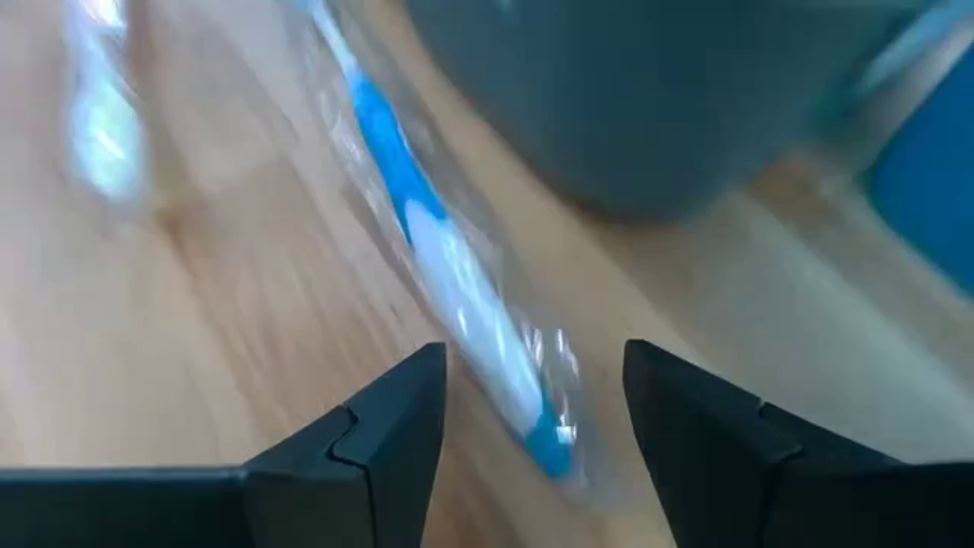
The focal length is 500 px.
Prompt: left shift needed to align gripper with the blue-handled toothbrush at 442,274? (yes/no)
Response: yes

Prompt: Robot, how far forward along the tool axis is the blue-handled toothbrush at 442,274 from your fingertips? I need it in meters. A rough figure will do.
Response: approx. 0.01 m

